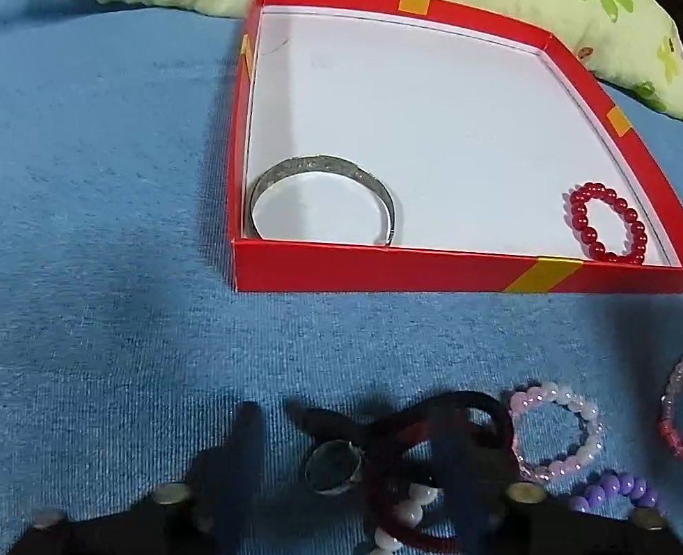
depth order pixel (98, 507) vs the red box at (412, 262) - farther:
The red box at (412, 262).
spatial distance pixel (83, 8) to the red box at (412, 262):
40 centimeters.
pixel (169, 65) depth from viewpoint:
24 centimeters.
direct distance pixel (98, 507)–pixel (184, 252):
10 centimeters.
